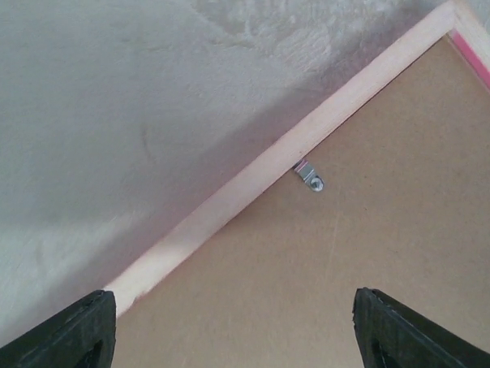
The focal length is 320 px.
Query: my fingertips and the brown backing board at x=252, y=314, less than 29 mm apart?
Result: No
Query: Is the metal clip within a radius of 50 mm around the gripper fingertips?
Result: No
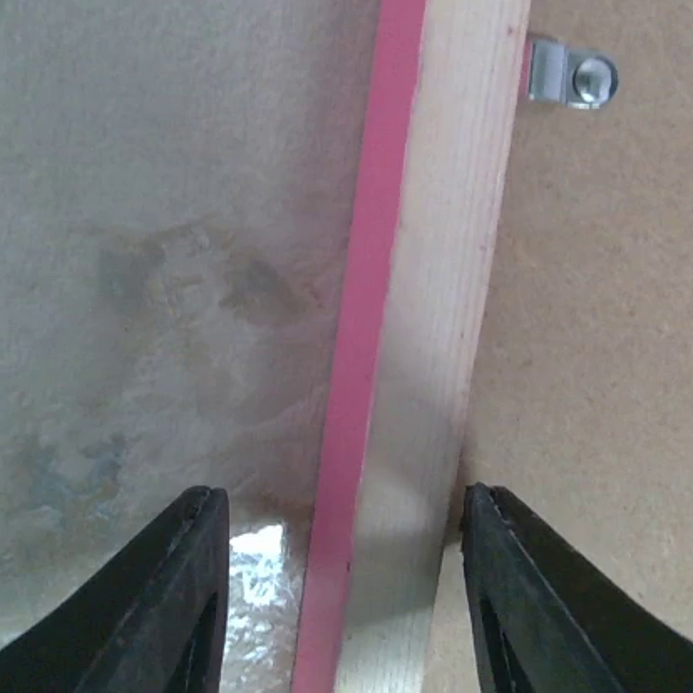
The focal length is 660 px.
Query: my fingertips and the metal clip at x=573, y=77, less than 170 mm apart?
Result: Yes
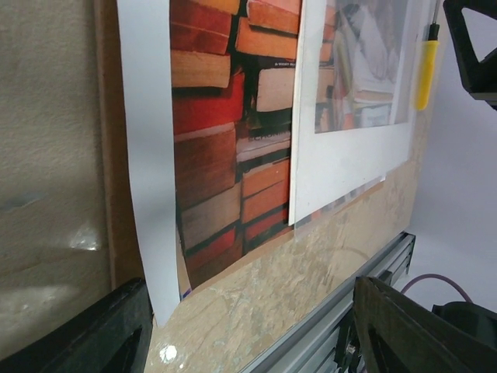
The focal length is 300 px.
Query: my fingertips and the screwdriver, less than 190 mm apart?
Result: No
